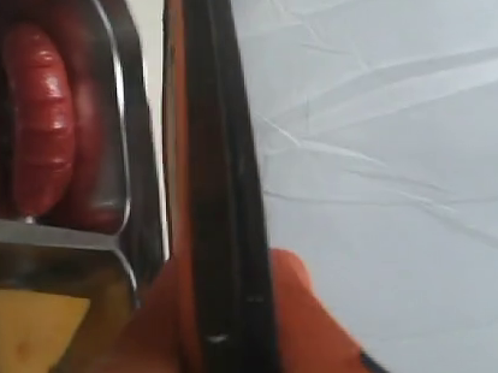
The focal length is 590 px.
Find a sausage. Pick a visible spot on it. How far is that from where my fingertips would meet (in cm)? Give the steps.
Where the fingertips would meet: pixel (231, 305), depth: about 12.0 cm
Sausage: pixel (45, 120), depth: about 27.4 cm
Forward = object depth - fingertip depth = 27.4 - 12.0 = 15.4 cm
Right of the fingertips: about -8.4 cm
Down from the fingertips: about -4.2 cm
Distance = sqrt(forward^2 + right^2 + down^2) = sqrt(15.4^2 + (-8.4)^2 + (-4.2)^2) = 18.0 cm
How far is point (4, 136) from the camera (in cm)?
28.2
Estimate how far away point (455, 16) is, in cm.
66.7
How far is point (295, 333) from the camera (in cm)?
8.5
